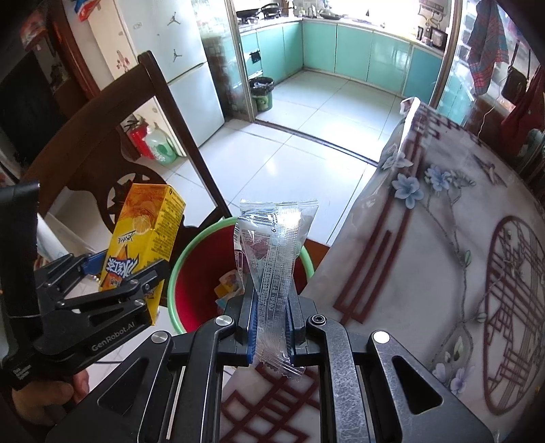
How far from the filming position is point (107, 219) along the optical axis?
12.74 inches

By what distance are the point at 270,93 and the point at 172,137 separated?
0.906 meters

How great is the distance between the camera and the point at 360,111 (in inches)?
62.81

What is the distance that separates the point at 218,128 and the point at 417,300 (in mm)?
1792

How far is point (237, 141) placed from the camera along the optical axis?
150.4cm

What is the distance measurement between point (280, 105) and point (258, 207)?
1.941m

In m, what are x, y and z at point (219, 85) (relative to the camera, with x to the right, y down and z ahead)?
(-0.418, -1.171, 1.450)

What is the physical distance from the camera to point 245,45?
4.253 ft

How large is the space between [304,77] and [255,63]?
0.796 m

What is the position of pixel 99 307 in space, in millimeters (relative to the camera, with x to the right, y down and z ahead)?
(-115, 57, 100)

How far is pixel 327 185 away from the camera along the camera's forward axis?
1222mm

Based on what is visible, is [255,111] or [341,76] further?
[341,76]

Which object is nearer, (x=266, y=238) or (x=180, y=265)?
(x=266, y=238)

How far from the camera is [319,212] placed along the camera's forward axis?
3.733 ft

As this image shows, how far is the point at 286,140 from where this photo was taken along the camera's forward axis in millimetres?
1456

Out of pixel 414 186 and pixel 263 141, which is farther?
pixel 263 141

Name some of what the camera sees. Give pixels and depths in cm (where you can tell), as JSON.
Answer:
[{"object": "table", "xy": [426, 273], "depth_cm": 20.9}, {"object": "red bin", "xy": [198, 286], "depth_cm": 40.3}, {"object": "clear wrapper", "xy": [273, 245]}]

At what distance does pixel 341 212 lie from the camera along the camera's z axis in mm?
1122
